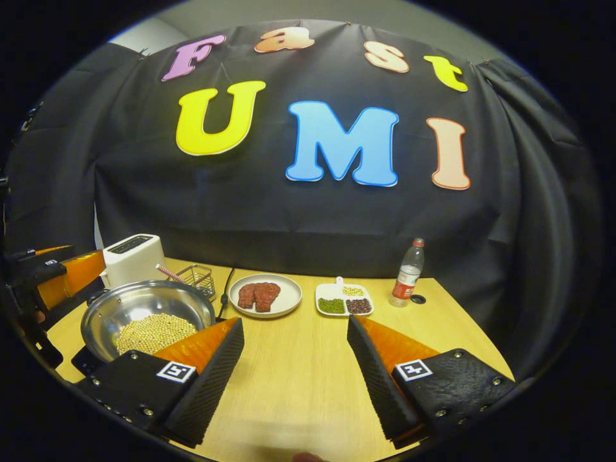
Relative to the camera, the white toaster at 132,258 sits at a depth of 386 mm.
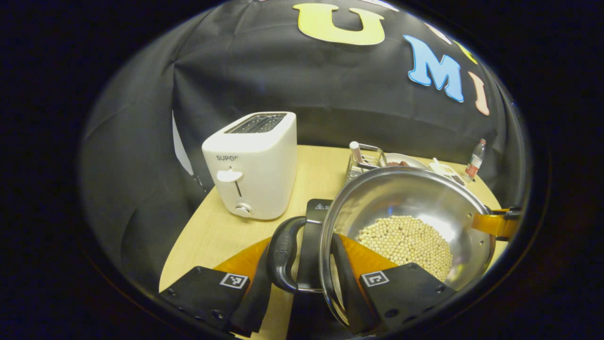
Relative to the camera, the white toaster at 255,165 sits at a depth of 200 mm.
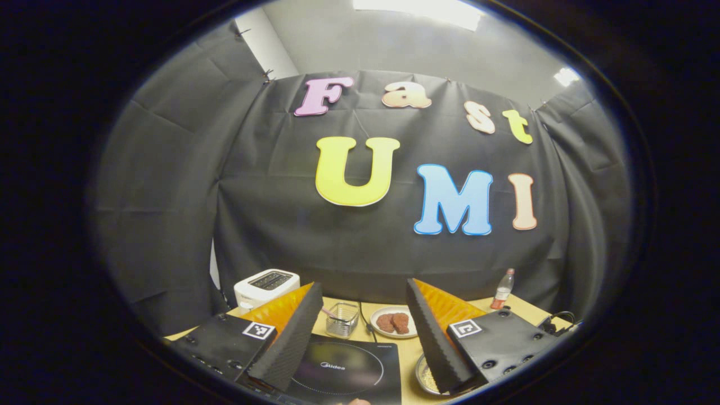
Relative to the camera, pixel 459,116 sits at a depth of 758 mm.
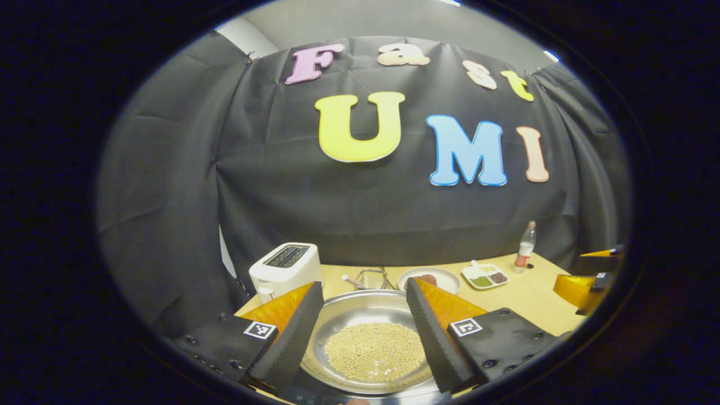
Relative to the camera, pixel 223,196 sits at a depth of 691 mm.
